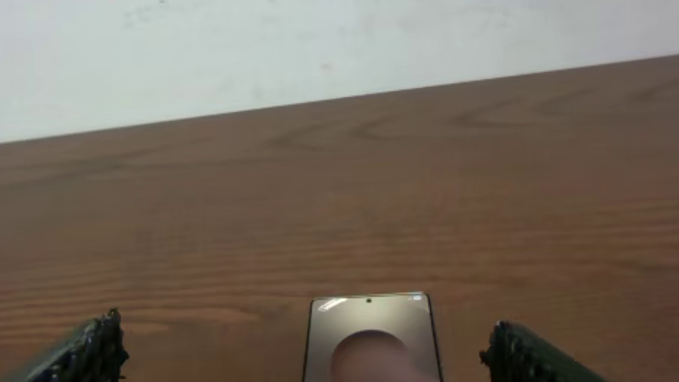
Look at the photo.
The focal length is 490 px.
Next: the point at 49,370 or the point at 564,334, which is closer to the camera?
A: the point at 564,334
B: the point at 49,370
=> B
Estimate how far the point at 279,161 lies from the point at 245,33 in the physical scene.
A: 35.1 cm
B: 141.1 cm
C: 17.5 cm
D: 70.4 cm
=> C
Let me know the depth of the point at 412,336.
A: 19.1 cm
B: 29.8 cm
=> B
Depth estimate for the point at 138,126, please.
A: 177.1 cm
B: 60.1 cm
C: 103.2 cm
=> B
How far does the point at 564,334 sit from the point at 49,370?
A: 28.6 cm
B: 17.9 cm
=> A
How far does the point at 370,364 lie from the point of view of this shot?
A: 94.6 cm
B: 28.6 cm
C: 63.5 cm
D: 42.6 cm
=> B
